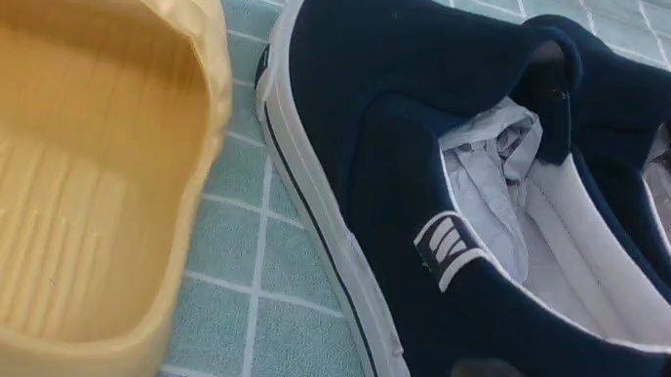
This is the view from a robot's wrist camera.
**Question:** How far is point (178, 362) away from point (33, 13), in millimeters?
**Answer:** 145

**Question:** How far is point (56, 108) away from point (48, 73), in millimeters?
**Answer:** 17

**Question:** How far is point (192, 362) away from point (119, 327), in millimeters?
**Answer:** 30

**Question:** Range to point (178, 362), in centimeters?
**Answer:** 26.8

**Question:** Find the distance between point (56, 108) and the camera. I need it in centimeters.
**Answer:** 29.9

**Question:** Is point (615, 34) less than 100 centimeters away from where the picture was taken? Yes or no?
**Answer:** Yes.

